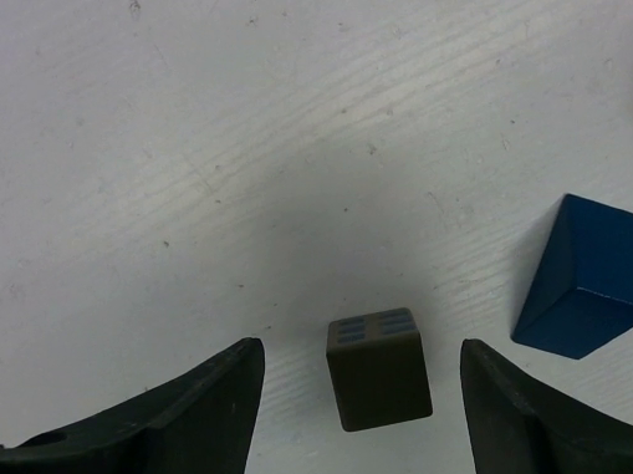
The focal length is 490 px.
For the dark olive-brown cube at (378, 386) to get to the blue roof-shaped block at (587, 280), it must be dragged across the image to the right.
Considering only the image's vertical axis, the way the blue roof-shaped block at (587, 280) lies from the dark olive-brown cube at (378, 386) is up.
